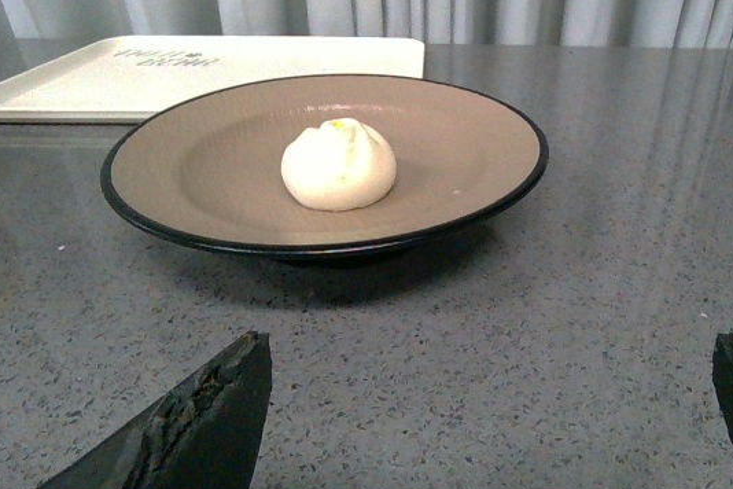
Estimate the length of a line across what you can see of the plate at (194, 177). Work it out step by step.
True size ≈ 20.5 cm
Edge pixels: (103, 166), (544, 166)
Apparent size = 544 - 103 = 441 px
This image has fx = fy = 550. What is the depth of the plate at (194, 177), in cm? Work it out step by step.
Depth = focal length · true size / apparent size = 550 · 20.5 / 441 = 25.6 cm
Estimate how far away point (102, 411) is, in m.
0.195
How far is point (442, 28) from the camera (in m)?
0.691
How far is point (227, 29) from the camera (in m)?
0.703
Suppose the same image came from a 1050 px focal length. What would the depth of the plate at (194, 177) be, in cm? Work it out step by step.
Depth = focal length · true size / apparent size = 1050 · 20.5 / 441 = 48.8 cm
